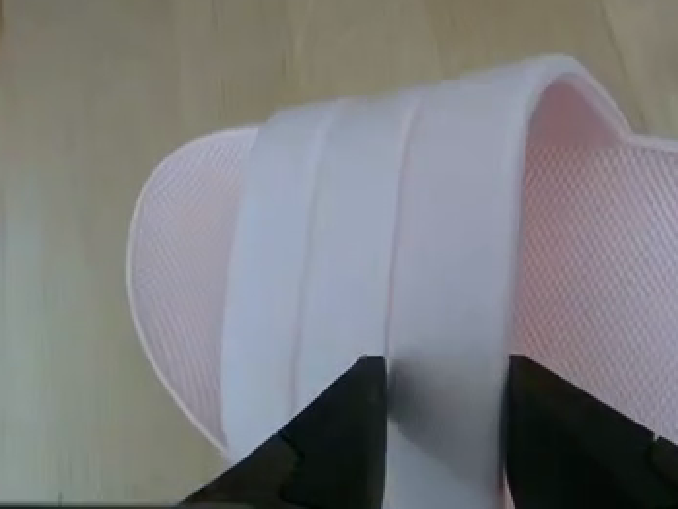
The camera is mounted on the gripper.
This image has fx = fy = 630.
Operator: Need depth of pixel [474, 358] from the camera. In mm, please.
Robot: 98 mm.
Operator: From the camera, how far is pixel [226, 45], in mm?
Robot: 233 mm.
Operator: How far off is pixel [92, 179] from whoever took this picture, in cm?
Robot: 24.8 cm.
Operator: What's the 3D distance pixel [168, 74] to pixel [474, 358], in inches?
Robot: 7.4 in.
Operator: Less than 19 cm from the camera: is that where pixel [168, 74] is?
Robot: No.
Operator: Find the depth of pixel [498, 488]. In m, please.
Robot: 0.096 m.
